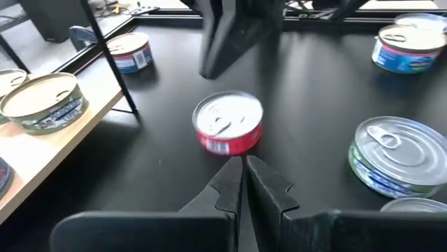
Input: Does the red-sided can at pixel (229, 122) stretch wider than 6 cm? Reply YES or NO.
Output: YES
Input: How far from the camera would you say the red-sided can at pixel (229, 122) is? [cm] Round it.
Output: 26 cm
